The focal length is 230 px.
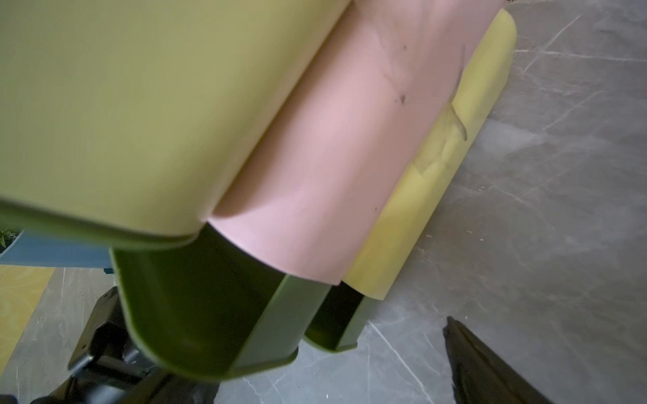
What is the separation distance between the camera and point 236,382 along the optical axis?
20.9 cm

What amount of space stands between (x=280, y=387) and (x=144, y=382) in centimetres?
15.9

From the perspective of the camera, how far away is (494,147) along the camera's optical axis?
0.189 metres

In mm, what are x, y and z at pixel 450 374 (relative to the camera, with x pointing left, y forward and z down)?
(-78, 147, 104)

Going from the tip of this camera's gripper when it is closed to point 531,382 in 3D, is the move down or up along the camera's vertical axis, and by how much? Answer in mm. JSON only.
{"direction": "down", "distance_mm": 46}

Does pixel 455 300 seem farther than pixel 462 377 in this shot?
Yes

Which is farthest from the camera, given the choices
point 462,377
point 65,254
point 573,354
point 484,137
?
point 65,254

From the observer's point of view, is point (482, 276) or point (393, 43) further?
point (482, 276)

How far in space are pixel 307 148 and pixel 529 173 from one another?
18.7 cm

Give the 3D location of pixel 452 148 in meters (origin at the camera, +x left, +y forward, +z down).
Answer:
(-0.078, 0.145, -0.032)

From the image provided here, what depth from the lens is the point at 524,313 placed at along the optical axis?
0.143 meters

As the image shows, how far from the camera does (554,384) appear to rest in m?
0.126

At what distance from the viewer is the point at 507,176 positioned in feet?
0.580

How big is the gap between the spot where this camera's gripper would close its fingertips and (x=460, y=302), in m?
0.112

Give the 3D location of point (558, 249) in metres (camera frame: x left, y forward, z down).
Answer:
(-0.148, 0.148, 0.028)

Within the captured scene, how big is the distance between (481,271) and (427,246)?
38 millimetres

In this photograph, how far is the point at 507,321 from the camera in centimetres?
14.5

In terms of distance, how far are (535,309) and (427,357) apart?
73mm

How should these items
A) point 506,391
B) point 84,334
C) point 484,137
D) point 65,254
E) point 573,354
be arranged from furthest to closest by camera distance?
point 65,254 → point 484,137 → point 84,334 → point 573,354 → point 506,391

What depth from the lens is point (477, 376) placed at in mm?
72

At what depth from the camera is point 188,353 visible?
6.6 cm

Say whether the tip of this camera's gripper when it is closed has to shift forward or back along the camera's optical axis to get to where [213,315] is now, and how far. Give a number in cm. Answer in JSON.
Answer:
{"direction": "back", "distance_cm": 1.7}

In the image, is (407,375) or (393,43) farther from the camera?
(407,375)

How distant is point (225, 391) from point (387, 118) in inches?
10.20

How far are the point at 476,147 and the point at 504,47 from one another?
0.234ft

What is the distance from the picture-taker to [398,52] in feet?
0.254

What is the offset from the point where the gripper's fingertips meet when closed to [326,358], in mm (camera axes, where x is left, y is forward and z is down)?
(4, 88, 66)
